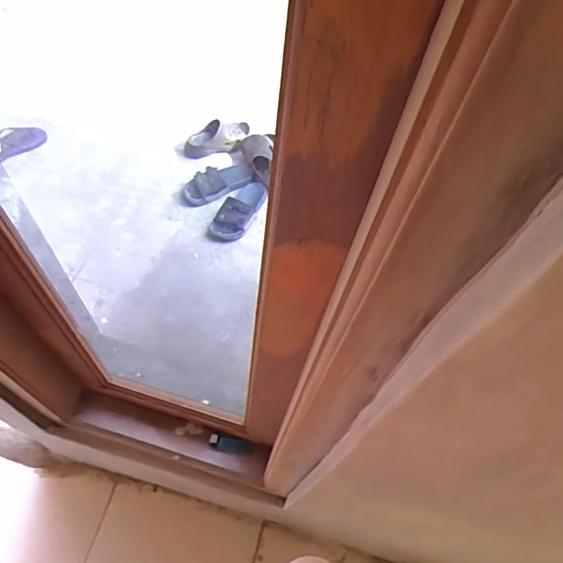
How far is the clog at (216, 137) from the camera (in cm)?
172.8
